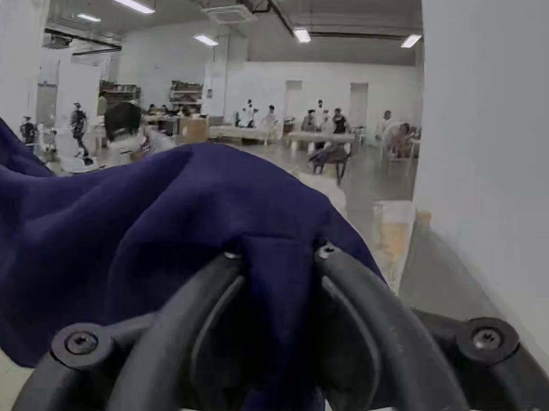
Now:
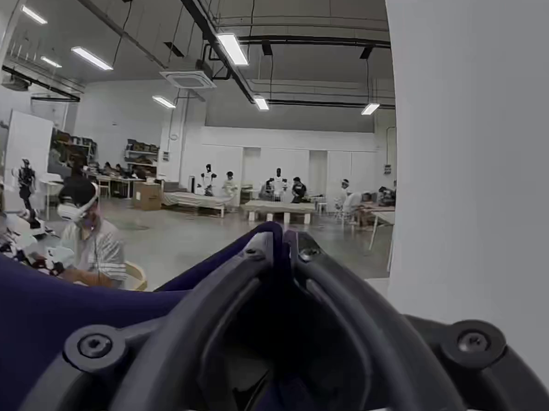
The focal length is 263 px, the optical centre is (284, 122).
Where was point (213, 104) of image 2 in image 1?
[255, 39]
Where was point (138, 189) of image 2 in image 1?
[185, 125]
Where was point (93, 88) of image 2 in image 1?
[134, 36]
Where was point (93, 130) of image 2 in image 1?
[137, 76]
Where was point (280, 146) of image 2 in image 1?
[321, 79]
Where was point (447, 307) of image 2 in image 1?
[463, 176]
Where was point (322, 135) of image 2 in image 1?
[363, 68]
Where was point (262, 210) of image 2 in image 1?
[304, 140]
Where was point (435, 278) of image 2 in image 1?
[454, 153]
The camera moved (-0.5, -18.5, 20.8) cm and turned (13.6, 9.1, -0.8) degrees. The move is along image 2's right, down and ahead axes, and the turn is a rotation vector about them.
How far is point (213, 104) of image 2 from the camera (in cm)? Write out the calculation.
Same point in image 1: (255, 39)
Lens distortion: small
With the camera's turn undone = (255, 39) rotated by (-13.6, -9.1, 0.8) degrees = (214, 102)
Shift in y = 102 - 104 = -2 px, too small to triangulate
Depth: about 968.3 cm
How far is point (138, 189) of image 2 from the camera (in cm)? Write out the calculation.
Same point in image 1: (185, 125)
Lens distortion: too large to triangulate
Depth: about 671.3 cm
